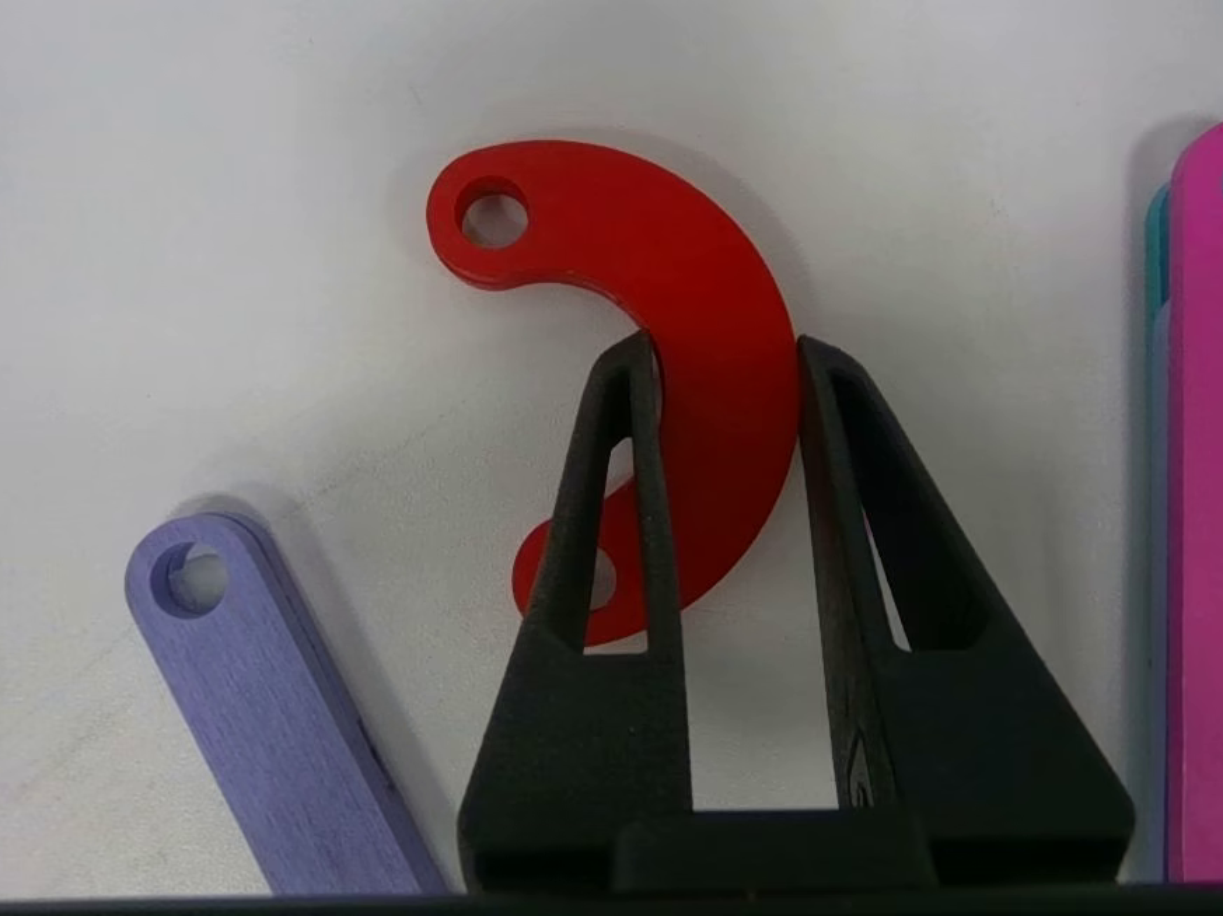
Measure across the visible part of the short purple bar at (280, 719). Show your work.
True size ≈ 2.0 cm
Endpoints: (205, 758), (346, 686)
Size in pixels = √((346 − 205)² + (758 − 686)²) = 158 px
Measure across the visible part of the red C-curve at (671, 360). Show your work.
True size ≈ 5.9 cm
Endpoints: (519, 142), (773, 505)
Size in pixels = √((773 − 519)² + (505 − 142)²) = 443 px
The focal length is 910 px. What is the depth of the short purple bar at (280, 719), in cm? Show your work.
Depth = focal length × true size ÷ size in pixels = 910 × 2.0 ÷ 158 = 11.5 cm
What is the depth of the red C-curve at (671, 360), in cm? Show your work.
Depth = focal length × true size ÷ size in pixels = 910 × 5.9 ÷ 443 = 12.1 cm
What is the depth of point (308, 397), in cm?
12.8
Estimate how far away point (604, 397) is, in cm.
10.9
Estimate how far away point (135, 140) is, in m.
0.131
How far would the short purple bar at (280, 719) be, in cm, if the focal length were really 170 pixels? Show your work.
Depth = focal length × true size ÷ size in pixels = 170 × 2.0 ÷ 158 = 2.2 cm
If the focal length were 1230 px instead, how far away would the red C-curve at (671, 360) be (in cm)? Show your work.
Depth = focal length × true size ÷ size in pixels = 1230 × 5.9 ÷ 443 = 16.4 cm
